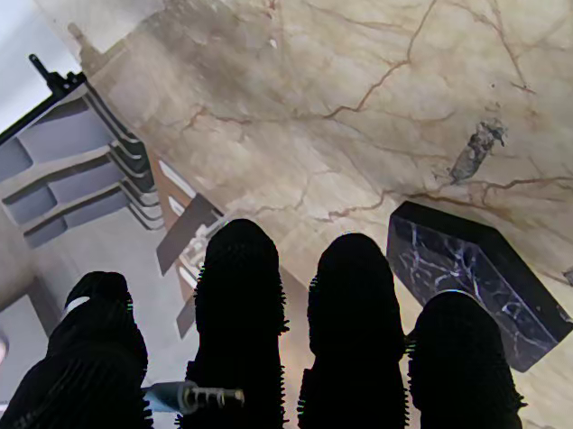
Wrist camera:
Q: Depth comparison between the surface at <2, 30> and the surface at <320, 234>: which is farther? Reply in plain English.
A: The surface at <2, 30>, by depth.
Q: How far into the scene is the surface at <294, 0>, counting from the camera? Measure in centimeters. Reply in plain English.
A: I'd say 21.6 centimetres.
Q: dist the surface at <320, 234> to the surface at <429, 70>? Measure in centimeters. Reply in plain English.
A: Best guess: 23.4 centimetres.
Q: What depth would a depth sensor at the camera report for the surface at <429, 70>? Measure in centimeters. Reply in plain English.
A: It's roughly 18.1 centimetres from the lens.
Q: I'd like to know which is nearer the camera: the surface at <348, 147> or the surface at <106, 241>. Reply in plain English.
A: The surface at <348, 147>.
